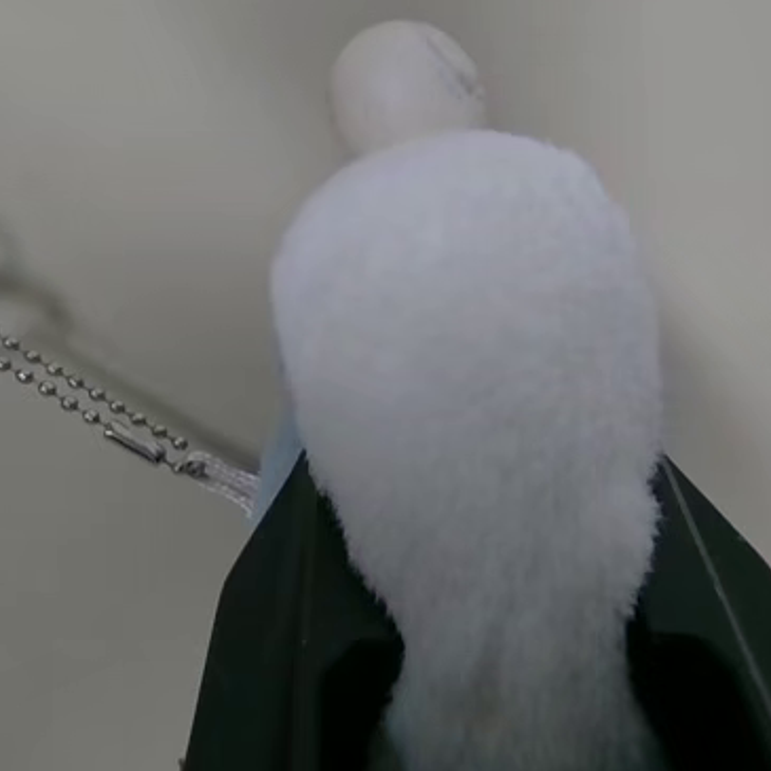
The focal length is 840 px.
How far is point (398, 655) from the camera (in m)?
0.062
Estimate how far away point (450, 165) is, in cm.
6.8
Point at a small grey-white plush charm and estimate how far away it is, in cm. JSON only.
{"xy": [465, 313], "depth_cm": 6.3}
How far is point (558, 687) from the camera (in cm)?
6.2
